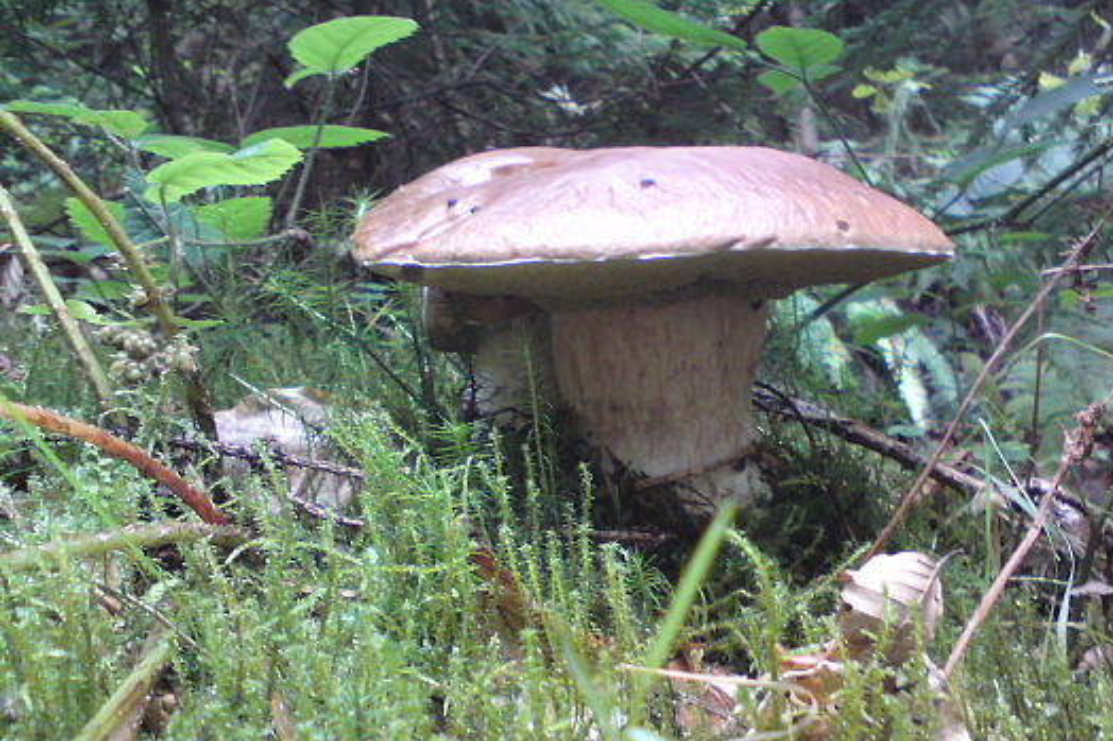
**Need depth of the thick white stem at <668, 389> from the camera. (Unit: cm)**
Its depth is about 38.4 cm.

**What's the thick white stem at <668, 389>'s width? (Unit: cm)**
Somewhere near 6.6 cm.

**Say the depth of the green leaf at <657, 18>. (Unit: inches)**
The depth is 15.1 in.

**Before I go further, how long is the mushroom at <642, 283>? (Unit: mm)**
165 mm, roughly.

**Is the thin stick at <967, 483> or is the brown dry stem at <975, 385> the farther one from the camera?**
The thin stick sits farther back.

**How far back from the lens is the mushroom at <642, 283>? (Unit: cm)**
Estimated at 35.4 cm.

